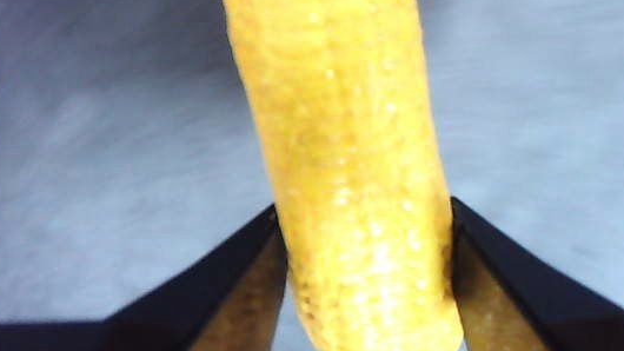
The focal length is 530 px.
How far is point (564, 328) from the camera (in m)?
0.086
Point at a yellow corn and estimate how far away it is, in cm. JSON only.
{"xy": [326, 35], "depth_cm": 9.9}
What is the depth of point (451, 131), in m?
0.194
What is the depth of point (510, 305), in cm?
9.6
